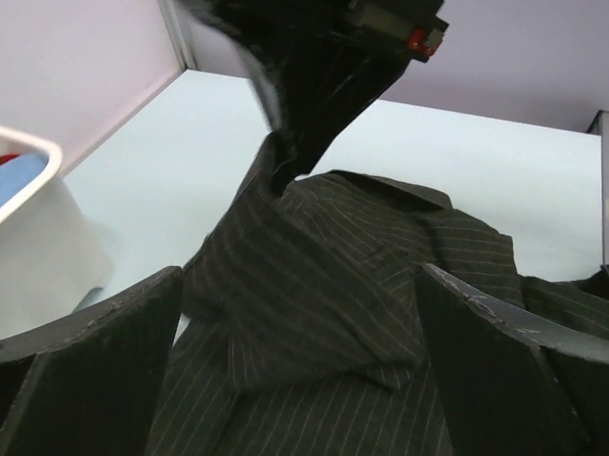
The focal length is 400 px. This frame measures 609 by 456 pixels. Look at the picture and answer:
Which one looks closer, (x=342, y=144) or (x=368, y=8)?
(x=368, y=8)

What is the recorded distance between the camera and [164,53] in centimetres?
74.5

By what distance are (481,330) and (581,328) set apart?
0.31 metres

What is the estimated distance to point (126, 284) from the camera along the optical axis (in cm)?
45.2

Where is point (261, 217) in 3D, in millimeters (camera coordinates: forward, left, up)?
(185, 20, 5)

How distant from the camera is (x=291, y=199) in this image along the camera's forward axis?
1.589 ft

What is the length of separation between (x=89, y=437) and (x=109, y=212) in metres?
0.50

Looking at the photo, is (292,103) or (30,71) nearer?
(292,103)

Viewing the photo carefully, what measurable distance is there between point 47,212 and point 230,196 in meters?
0.23

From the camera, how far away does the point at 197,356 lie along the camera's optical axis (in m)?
0.37

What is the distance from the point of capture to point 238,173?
557 mm

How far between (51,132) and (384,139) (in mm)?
495

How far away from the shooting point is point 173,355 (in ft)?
1.22

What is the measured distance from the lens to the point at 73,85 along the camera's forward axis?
0.60 m

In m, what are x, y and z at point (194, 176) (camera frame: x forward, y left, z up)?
(0.563, 0.155, 0.074)

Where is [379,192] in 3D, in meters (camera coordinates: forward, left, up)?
(0.491, -0.091, 0.044)

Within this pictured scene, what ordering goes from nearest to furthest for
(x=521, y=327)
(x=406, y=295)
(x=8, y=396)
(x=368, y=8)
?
1. (x=8, y=396)
2. (x=521, y=327)
3. (x=368, y=8)
4. (x=406, y=295)

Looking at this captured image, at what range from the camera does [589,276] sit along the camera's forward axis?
16.16 inches

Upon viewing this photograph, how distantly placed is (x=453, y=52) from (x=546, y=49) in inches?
4.71

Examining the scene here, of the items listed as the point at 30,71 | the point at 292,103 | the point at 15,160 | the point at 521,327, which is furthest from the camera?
the point at 30,71

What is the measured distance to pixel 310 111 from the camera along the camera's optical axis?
17.6 cm

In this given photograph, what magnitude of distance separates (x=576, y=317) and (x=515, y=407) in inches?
12.88
